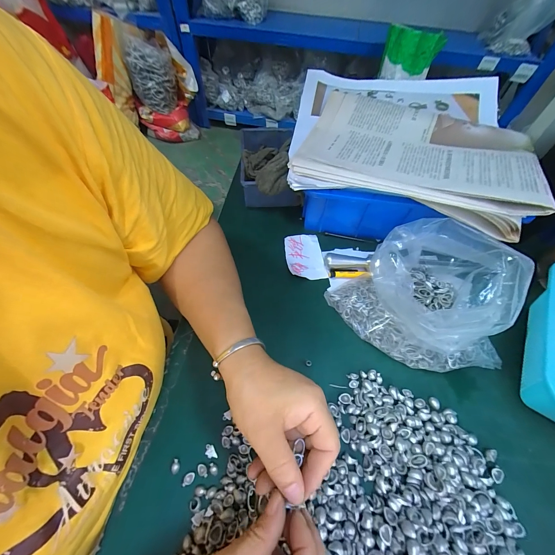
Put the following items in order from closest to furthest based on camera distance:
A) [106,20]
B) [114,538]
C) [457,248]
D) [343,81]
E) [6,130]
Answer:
1. [6,130]
2. [114,538]
3. [457,248]
4. [343,81]
5. [106,20]

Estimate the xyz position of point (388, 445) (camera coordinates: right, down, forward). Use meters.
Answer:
(0.107, 0.161, 0.248)

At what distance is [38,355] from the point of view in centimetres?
15.3

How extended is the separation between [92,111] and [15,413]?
182 mm

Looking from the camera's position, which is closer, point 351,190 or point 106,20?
point 351,190

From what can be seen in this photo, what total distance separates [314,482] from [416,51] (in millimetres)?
1445

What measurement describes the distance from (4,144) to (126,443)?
0.214 metres

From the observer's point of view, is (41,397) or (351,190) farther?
(351,190)

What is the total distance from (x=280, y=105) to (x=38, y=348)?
2.011 metres

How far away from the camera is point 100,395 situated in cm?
18.9

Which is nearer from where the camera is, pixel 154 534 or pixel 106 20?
pixel 154 534

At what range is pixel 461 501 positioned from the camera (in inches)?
8.67

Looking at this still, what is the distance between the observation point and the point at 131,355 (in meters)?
0.206

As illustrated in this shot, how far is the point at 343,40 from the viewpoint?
1449 millimetres

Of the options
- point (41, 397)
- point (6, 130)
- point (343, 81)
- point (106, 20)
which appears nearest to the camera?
point (6, 130)

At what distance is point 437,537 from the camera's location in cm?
20.9

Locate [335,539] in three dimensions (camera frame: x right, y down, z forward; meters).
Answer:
(0.048, 0.213, 0.214)

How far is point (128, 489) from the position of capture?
23.2 centimetres

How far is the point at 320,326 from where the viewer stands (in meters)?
0.318

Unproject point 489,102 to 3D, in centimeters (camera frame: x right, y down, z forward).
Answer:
(31.7, -26.1, 37.3)

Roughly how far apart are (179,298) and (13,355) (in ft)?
0.434

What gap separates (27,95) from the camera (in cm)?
12.5

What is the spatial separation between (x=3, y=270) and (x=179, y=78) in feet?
7.793
